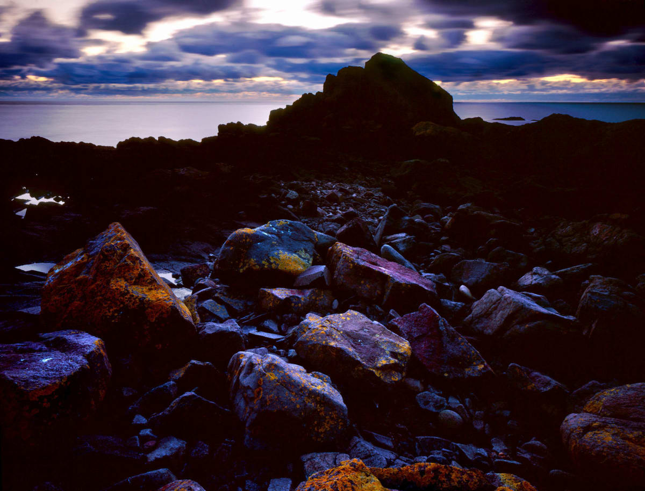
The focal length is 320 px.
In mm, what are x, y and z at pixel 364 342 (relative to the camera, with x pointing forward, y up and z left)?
(3719, -1140, -490)

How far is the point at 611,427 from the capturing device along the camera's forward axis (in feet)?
9.23

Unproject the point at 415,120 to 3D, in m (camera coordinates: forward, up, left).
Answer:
(25.69, 10.15, -7.57)

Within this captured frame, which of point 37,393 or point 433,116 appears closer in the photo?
point 37,393

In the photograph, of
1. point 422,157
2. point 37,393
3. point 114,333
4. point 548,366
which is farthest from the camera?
point 422,157

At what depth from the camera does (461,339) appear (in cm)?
404

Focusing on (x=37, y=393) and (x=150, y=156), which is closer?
(x=37, y=393)

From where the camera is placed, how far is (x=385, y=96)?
26.3 metres

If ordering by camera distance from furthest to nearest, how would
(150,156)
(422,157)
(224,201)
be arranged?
(422,157), (150,156), (224,201)

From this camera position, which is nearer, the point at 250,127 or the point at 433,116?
the point at 250,127

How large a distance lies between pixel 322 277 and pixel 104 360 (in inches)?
124

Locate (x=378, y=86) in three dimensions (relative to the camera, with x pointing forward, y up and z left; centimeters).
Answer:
(2642, 1331, -465)

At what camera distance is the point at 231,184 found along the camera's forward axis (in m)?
11.7

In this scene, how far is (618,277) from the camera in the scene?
6.02m

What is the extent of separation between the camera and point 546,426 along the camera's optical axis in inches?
133

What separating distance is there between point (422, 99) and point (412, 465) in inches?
1178

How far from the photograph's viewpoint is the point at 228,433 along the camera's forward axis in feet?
8.86

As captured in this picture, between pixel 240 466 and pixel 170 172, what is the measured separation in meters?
11.8

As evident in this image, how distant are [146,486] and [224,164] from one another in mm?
15223

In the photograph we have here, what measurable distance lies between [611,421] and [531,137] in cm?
1966

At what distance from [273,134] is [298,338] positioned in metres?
20.4

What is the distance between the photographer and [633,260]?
20.1 feet

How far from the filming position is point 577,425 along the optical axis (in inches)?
117
